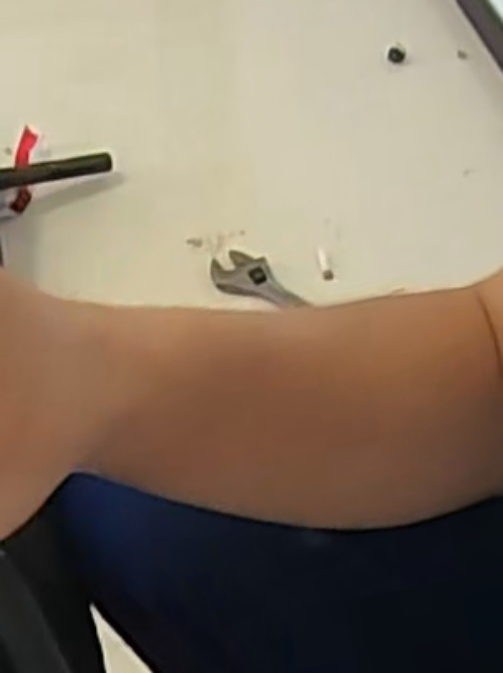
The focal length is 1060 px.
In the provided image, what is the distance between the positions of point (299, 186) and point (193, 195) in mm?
114

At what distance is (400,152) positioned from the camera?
1149 mm

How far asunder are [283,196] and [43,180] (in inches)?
9.70

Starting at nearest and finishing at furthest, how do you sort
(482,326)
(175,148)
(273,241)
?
(482,326) < (273,241) < (175,148)

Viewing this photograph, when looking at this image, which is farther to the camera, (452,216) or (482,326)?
(452,216)

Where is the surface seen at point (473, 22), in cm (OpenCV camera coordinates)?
(27.4, -38.5, 126.9)

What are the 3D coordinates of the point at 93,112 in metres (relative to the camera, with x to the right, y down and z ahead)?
(-0.179, -0.254, 1.186)

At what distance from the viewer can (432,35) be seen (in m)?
1.253

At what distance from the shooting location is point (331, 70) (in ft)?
4.009

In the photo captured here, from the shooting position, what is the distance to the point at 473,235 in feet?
3.577

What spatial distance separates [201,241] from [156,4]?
0.406 m

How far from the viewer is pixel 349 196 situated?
3.573 ft

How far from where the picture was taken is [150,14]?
4.273 feet

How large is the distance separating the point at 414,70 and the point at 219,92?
0.761 feet

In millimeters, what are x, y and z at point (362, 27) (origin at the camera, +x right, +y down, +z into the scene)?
(135, -375, 1257)

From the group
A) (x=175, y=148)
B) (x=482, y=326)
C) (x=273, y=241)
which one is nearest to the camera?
(x=482, y=326)

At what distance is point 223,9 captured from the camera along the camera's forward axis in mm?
1293

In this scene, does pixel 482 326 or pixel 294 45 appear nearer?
pixel 482 326

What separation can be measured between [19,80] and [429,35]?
1.614ft

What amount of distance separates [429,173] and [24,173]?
16.84 inches

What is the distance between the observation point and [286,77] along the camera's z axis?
1.224 meters

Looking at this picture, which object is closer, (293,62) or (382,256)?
(382,256)

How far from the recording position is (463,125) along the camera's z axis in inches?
46.12
